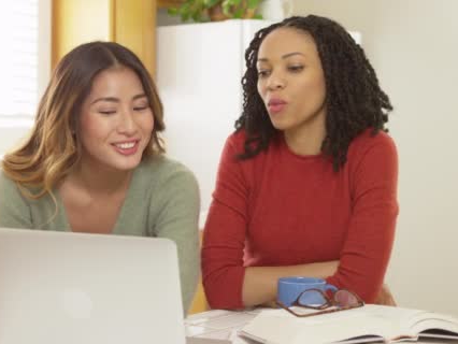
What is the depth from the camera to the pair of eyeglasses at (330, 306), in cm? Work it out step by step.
Edge pixels: (280, 308), (354, 294)
Actual size across the view ≈ 13.2 cm
Size in pixels = √((354 − 280)² + (308 − 294)²) = 75 px
Focal length ≈ 910 px
Depth = focal length × actual size / size in pixels = 910 × 13.2 / 75 = 160.2 cm
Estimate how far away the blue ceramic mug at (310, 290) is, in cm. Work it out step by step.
Edge pixels: (277, 287), (337, 289)
Actual size across the view ≈ 11.1 cm
Size in pixels = √((337 − 277)² + (289 − 287)²) = 60 px
Depth = focal length × actual size / size in pixels = 910 × 11.1 / 60 = 168.3 cm
